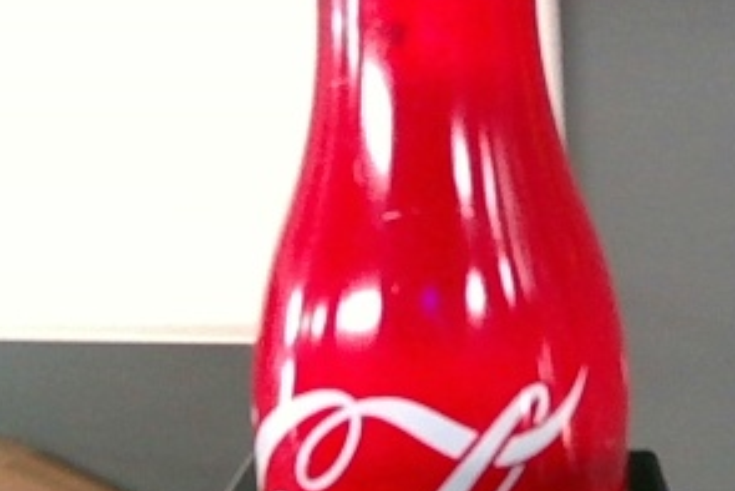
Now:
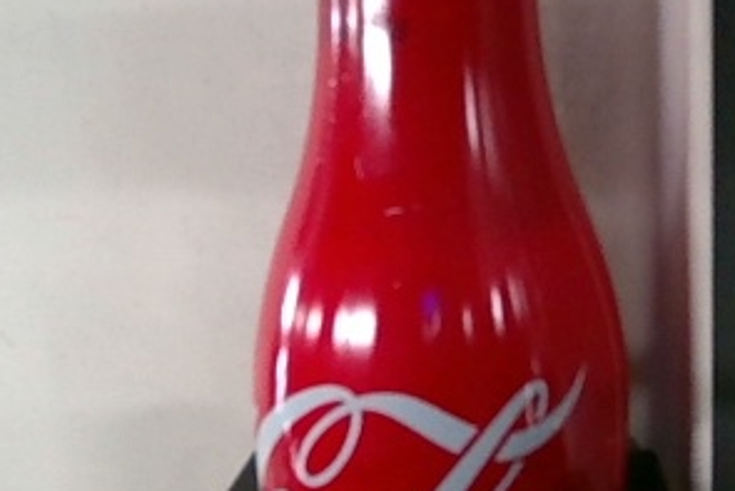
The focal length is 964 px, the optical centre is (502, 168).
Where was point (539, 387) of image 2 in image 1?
moved
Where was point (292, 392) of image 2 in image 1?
moved
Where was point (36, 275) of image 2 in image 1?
[248, 44]
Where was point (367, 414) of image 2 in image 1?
moved
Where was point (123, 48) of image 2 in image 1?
out of view
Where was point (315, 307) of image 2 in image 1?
moved
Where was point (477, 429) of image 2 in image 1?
moved
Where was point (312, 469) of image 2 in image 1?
moved
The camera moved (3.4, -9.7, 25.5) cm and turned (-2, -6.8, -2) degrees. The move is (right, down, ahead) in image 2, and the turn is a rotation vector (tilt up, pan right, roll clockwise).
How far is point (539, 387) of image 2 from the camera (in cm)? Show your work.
Match in image 1: it moved, so can't triangulate
Estimated depth ≈ 11.1 cm
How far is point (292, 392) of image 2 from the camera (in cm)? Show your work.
Match in image 1: it moved, so can't triangulate
Estimated depth ≈ 11.4 cm
